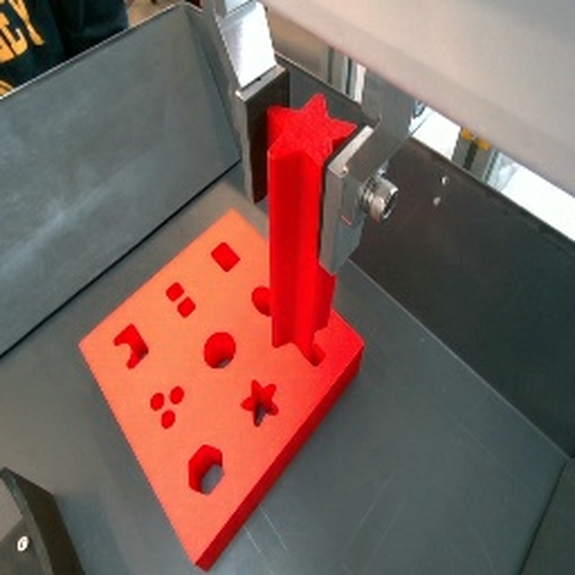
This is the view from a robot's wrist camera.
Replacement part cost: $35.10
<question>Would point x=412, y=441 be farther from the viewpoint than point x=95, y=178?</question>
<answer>No</answer>
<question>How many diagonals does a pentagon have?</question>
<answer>A pentagon has five diagonals.</answer>
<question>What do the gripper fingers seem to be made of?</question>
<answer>Metal</answer>
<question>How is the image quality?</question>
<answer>The scene is brightly lit and fairly clear, though the image is a little soft and low in resolution.</answer>
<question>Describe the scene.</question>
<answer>A metal gripper holds a tall red piece with a star-shaped cross-section above an orange-red board with cutouts of various shapes. The board sits in a dark grey bin with sloped sides. Part of someone's dark clothing with yellow lettering shows at the top left.</answer>
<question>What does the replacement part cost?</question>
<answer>The replacement part costs $35.10.</answer>
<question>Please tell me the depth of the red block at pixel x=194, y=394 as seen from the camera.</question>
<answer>14.2 inches.</answer>
